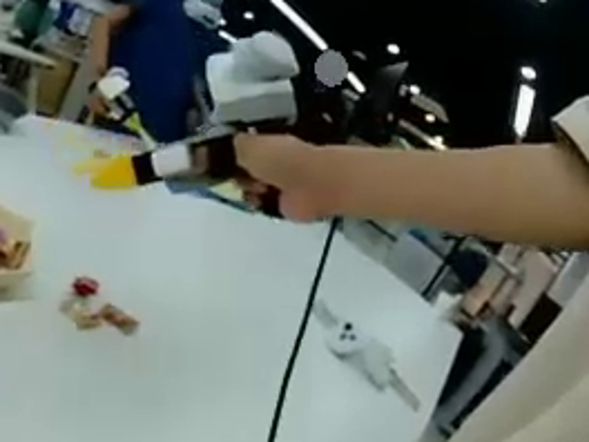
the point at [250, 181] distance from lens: 16 inches
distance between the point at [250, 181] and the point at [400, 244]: 197 inches
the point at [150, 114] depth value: 61 inches
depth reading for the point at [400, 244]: 207 inches
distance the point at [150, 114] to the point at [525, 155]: 56 inches
